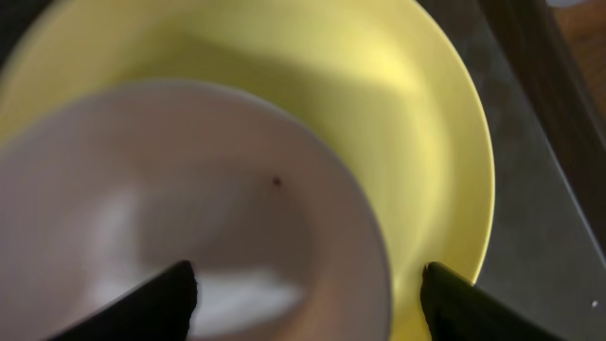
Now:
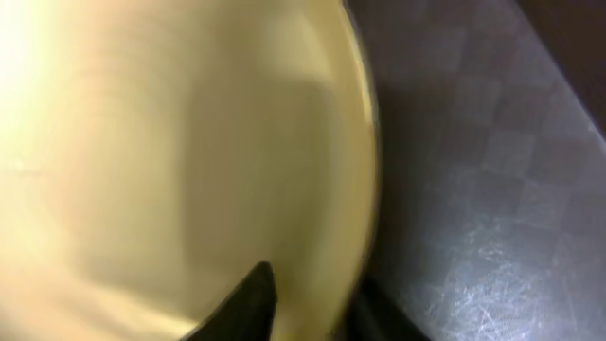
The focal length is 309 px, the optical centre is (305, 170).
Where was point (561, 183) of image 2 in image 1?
[558, 241]
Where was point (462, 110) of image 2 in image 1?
[507, 190]
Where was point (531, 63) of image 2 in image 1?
[546, 167]
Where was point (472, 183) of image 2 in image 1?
[510, 237]
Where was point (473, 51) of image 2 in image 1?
[516, 155]
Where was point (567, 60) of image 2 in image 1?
[564, 168]
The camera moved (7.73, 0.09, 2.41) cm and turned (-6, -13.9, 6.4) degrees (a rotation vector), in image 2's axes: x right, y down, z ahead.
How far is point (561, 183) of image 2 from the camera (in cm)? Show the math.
In image 1: (558, 241)
Lens distortion: small
With the camera's turn undone = (558, 241) rotated by (6, 13.9, -6.4) degrees = (719, 182)
Parallax in x = 719 - 561 = 158 px
Pixels from centre = 719 - 305 = 414 px
Depth = (focal length × move right - pixels from centre × move ahead) / parallax = (309 × 7.73 - 414 × 2.41) / 158 = (2388.57 - 997.74) / 158 = 1390.83 / 158 = 8.8 cm
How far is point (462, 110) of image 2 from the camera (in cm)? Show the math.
In image 1: (507, 190)
Lens distortion: small
With the camera's turn undone = (507, 190) rotated by (6, 13.9, -6.4) degrees = (637, 126)
Parallax in x = 637 - 462 = 175 px
Pixels from centre = 637 - 305 = 332 px
Depth = (focal length × move right - pixels from centre × move ahead) / parallax = (309 × 7.73 - 332 × 2.41) / 175 = (2388.57 - 800.12) / 175 = 1588.45 / 175 = 9.1 cm
